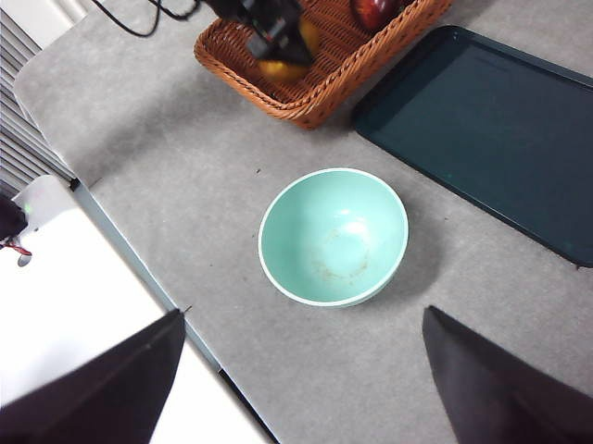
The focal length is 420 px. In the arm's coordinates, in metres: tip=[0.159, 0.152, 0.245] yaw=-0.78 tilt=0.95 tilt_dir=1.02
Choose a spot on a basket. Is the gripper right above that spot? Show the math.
Basket: pixel (324, 83)
Where the gripper would land: (395, 413)
Error right in the image: about -0.028 m
Error up in the image: about 0.275 m
Image right, in the arm's axes = (cos(yaw), sin(yaw)) = (cos(-0.78), sin(-0.78)) = (0.711, -0.703)
Image up, in the arm's axes = (-sin(yaw), cos(yaw)) = (0.703, 0.711)
Move = error right * image right + error up * image up = -0.028 * (0.711, -0.703) + 0.275 * (0.703, 0.711) = (0.173, 0.215) m
New position = tip + move = (0.159, 0.152) + (0.173, 0.215) = (0.332, 0.367) m
Length of the move = sqrt(0.173^2 + 0.215^2) = 0.276 m
Lined up (within 0.02 m)? 0.276 >= 0.02, so no
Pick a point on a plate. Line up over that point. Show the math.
Plate: pixel (482, 121)
Where the gripper would land: (395, 413)
Error right in the image: about 0.108 m
Error up in the image: about 0.248 m
Image right, in the arm's axes = (cos(yaw), sin(yaw)) = (cos(-0.78), sin(-0.78)) = (0.711, -0.703)
Image up, in the arm's axes = (-sin(yaw), cos(yaw)) = (0.703, 0.711)
Move = error right * image right + error up * image up = 0.108 * (0.711, -0.703) + 0.248 * (0.703, 0.711) = (0.251, 0.100) m
New position = tip + move = (0.159, 0.152) + (0.251, 0.100) = (0.410, 0.252) m
Length of the move = sqrt(0.251^2 + 0.100^2) = 0.270 m
Lined up already (within 0.02 m)? 0.270 >= 0.02, so no
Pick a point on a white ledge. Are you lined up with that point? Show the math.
White ledge: pixel (84, 306)
Where the gripper would land: (395, 413)
Error right in the image: about -0.299 m
Error up in the image: about 0.106 m
Image right, in the arm's axes = (cos(yaw), sin(yaw)) = (cos(-0.78), sin(-0.78)) = (0.711, -0.703)
Image up, in the arm's axes = (-sin(yaw), cos(yaw)) = (0.703, 0.711)
Move = error right * image right + error up * image up = -0.299 * (0.711, -0.703) + 0.106 * (0.703, 0.711) = (-0.138, 0.286) m
New position = tip + move = (0.159, 0.152) + (-0.138, 0.286) = (0.021, 0.438) m
Length of the move = sqrt((-0.138)^2 + 0.286^2) = 0.318 m
Lined up (within 0.02 m)? 0.318 >= 0.02, so no
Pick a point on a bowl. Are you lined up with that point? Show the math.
Bowl: pixel (334, 236)
Where the gripper would land: (395, 413)
Error right in the image: about -0.039 m
Error up in the image: about 0.149 m
Image right, in the arm's axes = (cos(yaw), sin(yaw)) = (cos(-0.78), sin(-0.78)) = (0.711, -0.703)
Image up, in the arm's axes = (-sin(yaw), cos(yaw)) = (0.703, 0.711)
Move = error right * image right + error up * image up = -0.039 * (0.711, -0.703) + 0.149 * (0.703, 0.711) = (0.077, 0.133) m
New position = tip + move = (0.159, 0.152) + (0.077, 0.133) = (0.236, 0.285) m
Length of the move = sqrt(0.077^2 + 0.133^2) = 0.154 m
Lined up (within 0.02 m)? 0.154 >= 0.02, so no
